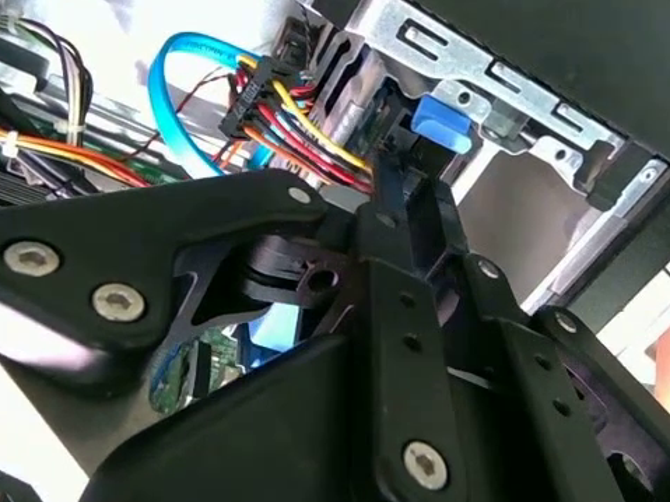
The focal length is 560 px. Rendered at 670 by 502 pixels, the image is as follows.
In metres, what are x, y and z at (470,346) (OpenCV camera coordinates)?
(0.026, 0.018, 0.106)

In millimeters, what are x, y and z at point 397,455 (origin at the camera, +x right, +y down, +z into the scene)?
(7, 24, 65)

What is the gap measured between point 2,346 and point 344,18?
9.2 centimetres

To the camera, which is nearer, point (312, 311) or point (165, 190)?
point (165, 190)

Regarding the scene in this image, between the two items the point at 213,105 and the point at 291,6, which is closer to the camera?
the point at 291,6

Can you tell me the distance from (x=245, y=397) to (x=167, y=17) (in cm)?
25.4

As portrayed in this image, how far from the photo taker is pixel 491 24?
12.0 centimetres

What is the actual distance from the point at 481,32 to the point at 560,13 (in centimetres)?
1.8

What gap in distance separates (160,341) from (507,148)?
11.8 centimetres

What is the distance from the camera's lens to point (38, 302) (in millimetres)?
66

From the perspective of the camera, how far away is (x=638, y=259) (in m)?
0.162

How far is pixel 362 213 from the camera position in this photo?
11.9cm

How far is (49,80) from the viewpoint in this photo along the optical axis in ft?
0.925

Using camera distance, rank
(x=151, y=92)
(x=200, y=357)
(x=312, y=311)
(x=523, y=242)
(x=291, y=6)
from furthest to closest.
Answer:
(x=200, y=357)
(x=291, y=6)
(x=523, y=242)
(x=151, y=92)
(x=312, y=311)

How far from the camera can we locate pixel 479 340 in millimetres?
104

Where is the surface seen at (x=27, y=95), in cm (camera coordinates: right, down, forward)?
(-15.6, -7.9, 28.4)

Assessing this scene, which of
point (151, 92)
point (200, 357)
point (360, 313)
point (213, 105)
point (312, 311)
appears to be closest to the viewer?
point (360, 313)

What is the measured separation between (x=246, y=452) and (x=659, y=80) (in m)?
0.129

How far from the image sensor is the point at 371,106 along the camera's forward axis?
0.159 metres

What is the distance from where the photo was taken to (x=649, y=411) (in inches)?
3.88

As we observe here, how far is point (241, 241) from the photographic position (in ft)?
0.322

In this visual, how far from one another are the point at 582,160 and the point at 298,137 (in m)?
0.083
